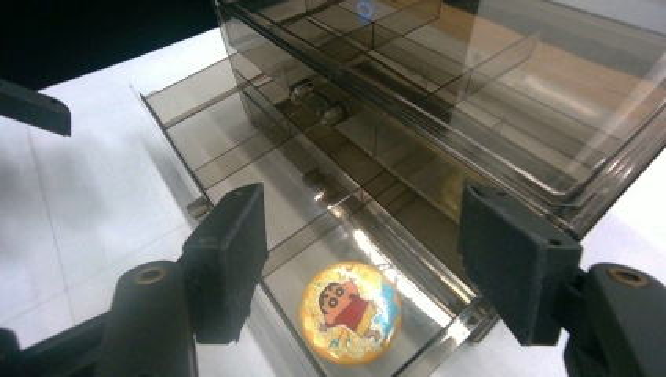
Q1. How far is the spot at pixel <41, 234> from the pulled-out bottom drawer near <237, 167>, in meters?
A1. 0.139 meters

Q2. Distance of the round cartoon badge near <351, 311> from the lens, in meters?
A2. 0.144 meters

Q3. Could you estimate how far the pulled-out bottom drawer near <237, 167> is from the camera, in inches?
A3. 10.1 inches

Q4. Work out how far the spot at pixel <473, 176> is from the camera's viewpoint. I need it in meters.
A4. 0.099 meters

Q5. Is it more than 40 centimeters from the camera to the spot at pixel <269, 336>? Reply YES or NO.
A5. NO

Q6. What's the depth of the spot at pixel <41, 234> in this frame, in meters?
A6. 0.232 meters

